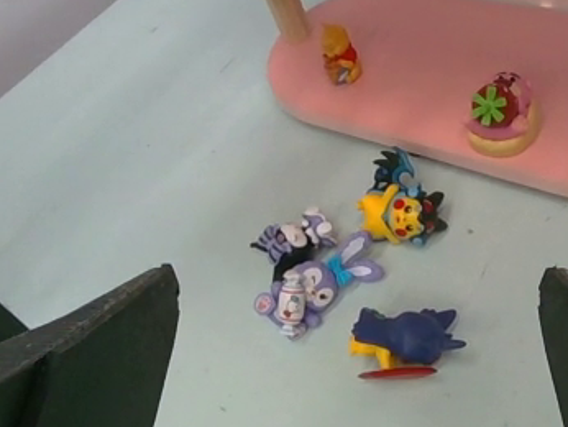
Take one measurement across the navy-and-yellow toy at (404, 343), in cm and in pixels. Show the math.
Actual size ≈ 7.2 cm
Opposite edges: (350, 343), (465, 343)
Size in the image = 465 − 350 = 115 px
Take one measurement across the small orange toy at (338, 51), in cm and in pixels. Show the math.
Actual size ≈ 4.9 cm
Opposite edges: (331, 26), (347, 82)
Size in the image = √((347 − 331)² + (82 − 26)²) = 58 px
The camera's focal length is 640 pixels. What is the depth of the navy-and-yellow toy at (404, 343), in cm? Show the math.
Depth = focal length × actual size / size in the image = 640 × 7.2 / 115 = 40.1 cm
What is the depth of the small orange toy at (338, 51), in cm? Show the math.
Depth = focal length × actual size / size in the image = 640 × 4.9 / 58 = 54.1 cm
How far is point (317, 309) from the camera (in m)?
0.455
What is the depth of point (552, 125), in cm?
47.8
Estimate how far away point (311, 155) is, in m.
0.561
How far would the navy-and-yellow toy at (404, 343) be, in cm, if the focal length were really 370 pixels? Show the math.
Depth = focal length × actual size / size in the image = 370 × 7.2 / 115 = 23.2 cm
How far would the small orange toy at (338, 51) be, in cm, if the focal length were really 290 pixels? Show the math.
Depth = focal length × actual size / size in the image = 290 × 4.9 / 58 = 24.5 cm
